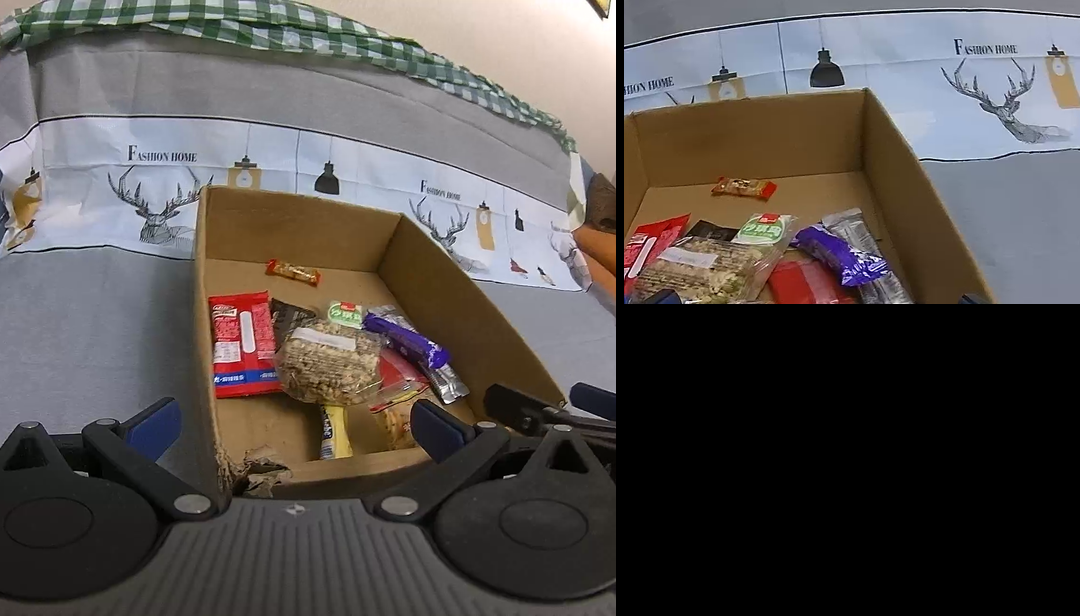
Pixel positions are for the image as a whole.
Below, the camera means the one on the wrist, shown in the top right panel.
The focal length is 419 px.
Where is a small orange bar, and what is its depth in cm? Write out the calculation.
Position in the image: (745, 187)
Edge pixels: (714, 185), (776, 191)
Apparent span = √((776 - 714)² + (191 - 185)²) = 62 px
True span ≈ 7.2 cm
Depth = focal length × true span / apparent span = 419 × 7.2 / 62 = 48.7 cm
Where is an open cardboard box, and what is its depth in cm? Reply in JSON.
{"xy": [890, 158], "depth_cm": 37.7}
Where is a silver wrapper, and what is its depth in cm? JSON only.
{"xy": [888, 298], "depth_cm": 30.6}
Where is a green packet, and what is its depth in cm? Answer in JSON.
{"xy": [765, 230], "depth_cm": 36.9}
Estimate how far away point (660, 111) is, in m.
0.447
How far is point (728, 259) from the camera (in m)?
0.297
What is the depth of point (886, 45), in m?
0.682
